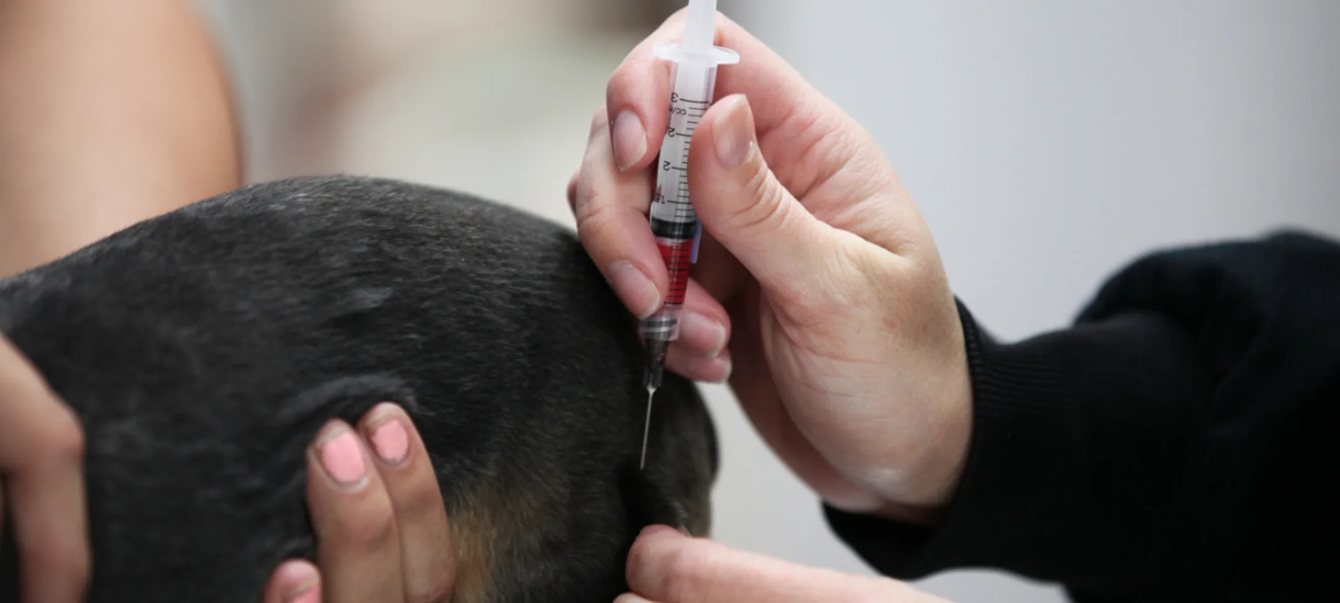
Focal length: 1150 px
[request] Compared to the point at (231, 253), how much farther from the lens is the syringe needle near (646, 426)? Answer in a sentence.
[reply] My estimate is 46 mm.
[request] Check whether the distance from the camera to the syringe barrel near (677, 193) is below 500 mm. Yes or no?
[reply] yes
[request] How far back from the lens is the point at (357, 410)? Answer in a sentence.
[reply] It's 239 mm away.
[request] Please report the distance between the lens and the point at (1188, 329). Tell me briefly.
[reply] Around 368 mm.
